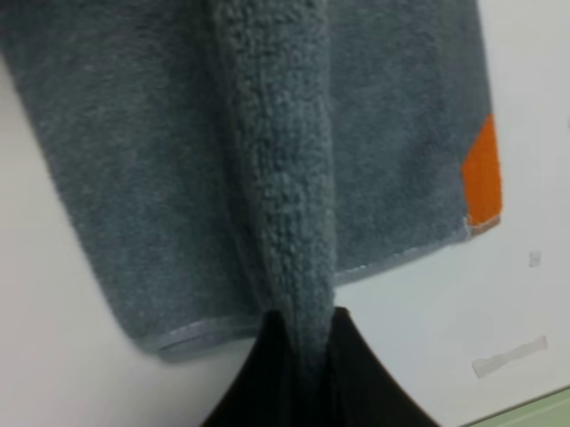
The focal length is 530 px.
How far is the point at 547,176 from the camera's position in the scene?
0.800 feet

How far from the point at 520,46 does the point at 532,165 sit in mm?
52

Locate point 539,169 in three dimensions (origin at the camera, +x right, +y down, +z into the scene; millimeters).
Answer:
(114, -21, 242)

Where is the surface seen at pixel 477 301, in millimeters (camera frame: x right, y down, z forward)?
(91, 40, 255)

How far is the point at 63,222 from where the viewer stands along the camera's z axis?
20.7 centimetres

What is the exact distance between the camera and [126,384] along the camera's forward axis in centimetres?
22.8

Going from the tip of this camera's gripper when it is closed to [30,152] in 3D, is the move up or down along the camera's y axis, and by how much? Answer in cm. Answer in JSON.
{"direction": "up", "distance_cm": 5.4}

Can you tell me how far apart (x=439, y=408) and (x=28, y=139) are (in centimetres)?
22.1

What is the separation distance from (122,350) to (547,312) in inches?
7.84

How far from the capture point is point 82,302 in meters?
0.217

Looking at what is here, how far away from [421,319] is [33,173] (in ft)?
0.581

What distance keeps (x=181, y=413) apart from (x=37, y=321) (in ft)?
0.239

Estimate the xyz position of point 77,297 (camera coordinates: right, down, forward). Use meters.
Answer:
(-0.083, 0.032, 0.216)

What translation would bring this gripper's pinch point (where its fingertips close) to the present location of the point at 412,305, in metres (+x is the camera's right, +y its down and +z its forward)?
(0.055, 0.010, 0.128)

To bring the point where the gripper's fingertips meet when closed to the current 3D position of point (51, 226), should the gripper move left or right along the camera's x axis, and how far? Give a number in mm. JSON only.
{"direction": "left", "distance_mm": 94}

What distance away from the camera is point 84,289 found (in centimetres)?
21.6

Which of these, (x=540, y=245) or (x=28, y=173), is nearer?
(x=28, y=173)

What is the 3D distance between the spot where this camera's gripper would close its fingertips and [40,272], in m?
0.136

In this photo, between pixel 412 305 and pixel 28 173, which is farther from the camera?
pixel 412 305

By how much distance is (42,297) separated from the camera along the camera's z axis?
215 mm

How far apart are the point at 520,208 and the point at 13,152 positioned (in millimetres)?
212

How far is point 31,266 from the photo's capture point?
0.691 feet

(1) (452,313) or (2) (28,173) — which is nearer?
(2) (28,173)

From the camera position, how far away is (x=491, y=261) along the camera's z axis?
250 mm

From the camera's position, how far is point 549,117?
9.28 inches
